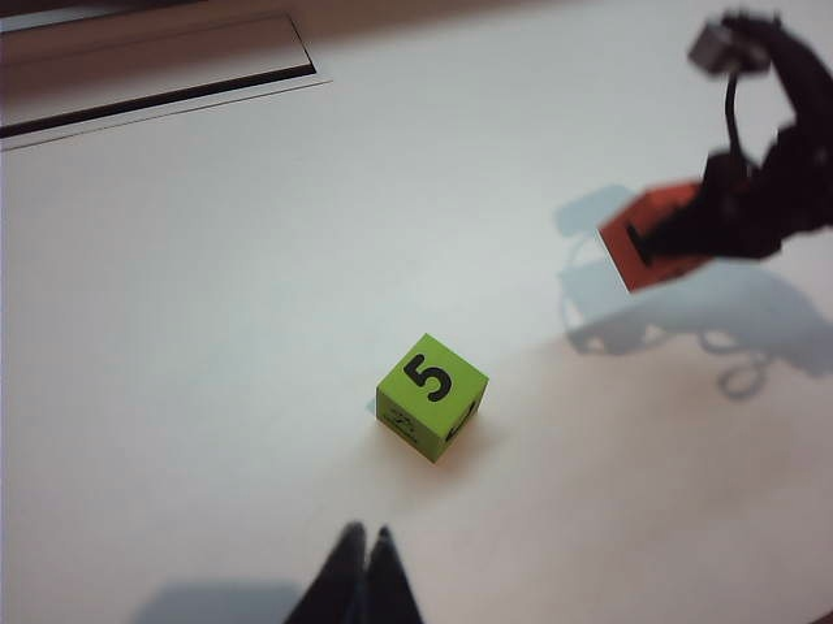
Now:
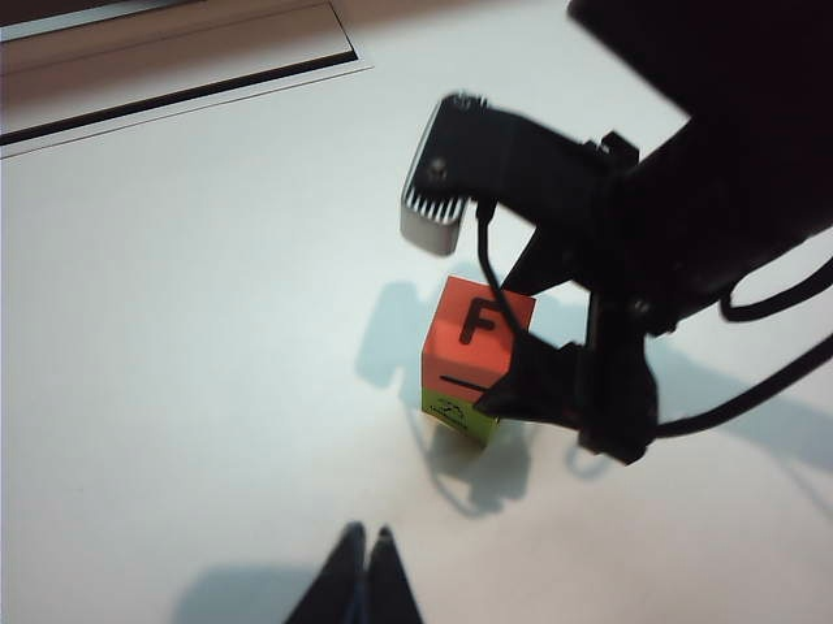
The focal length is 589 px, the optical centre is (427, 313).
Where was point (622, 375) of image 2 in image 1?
moved
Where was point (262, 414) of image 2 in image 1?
[213, 426]
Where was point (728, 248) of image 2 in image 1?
moved
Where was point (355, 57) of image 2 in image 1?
[314, 71]
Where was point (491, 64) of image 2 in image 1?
[450, 82]
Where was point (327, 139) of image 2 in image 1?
[285, 151]
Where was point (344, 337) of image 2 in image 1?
[299, 349]
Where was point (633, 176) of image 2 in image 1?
moved
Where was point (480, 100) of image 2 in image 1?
moved
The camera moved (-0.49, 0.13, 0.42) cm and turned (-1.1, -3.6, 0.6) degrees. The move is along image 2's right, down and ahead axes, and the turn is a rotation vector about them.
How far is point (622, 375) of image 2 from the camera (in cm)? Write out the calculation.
In image 1: it moved, so can't triangulate
Depth: about 22.2 cm
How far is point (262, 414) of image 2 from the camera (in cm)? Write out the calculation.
In image 1: (213, 426)
Lens distortion: small
Corrected for the turn = (213, 426) rotated by (1.1, 3.6, -0.6) degrees = (256, 414)
Parallax in x = 256 - 262 = -6 px, too small to triangulate
Depth: about 40.1 cm
